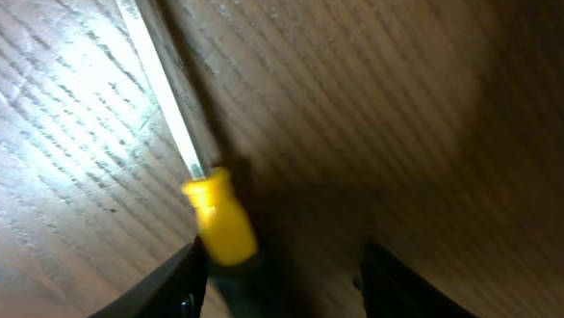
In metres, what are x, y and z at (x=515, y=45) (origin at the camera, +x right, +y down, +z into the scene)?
(0.054, -0.026, 0.072)

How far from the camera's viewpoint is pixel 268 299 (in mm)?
93

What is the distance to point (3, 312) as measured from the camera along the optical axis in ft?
0.357

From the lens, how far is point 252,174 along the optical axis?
86 mm

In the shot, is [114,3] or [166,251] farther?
[166,251]

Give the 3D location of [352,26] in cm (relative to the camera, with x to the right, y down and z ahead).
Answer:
(1.6, -3.0, 7.1)

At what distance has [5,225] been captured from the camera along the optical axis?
0.094m

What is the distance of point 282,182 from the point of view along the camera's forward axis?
0.087 m

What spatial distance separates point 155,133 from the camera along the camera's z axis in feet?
0.267

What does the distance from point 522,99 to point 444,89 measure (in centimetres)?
2.0

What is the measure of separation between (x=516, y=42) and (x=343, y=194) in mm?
55

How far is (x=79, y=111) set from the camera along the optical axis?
0.079 m

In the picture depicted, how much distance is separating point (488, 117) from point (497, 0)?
0.088ft

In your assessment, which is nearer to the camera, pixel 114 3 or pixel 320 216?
pixel 114 3

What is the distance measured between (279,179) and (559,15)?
0.075m

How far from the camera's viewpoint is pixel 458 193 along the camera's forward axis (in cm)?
8.7

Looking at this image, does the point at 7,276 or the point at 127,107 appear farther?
the point at 7,276

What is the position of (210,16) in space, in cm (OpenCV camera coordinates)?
(-1.6, -3.3, 7.1)

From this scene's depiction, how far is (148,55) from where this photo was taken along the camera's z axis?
0.073m

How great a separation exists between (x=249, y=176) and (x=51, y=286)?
8.0cm
